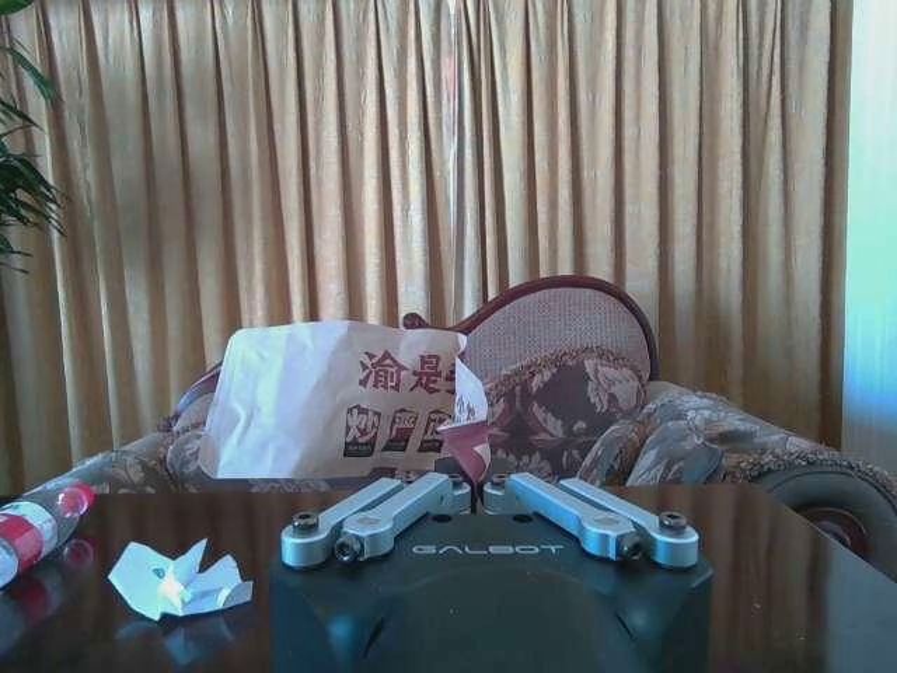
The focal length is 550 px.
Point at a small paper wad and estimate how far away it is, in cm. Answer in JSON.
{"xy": [160, 585], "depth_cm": 45.1}
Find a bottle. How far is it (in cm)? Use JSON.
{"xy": [38, 522], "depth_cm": 52.0}
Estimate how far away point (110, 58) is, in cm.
233.2
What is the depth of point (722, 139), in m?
2.331
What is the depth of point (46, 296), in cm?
244.0
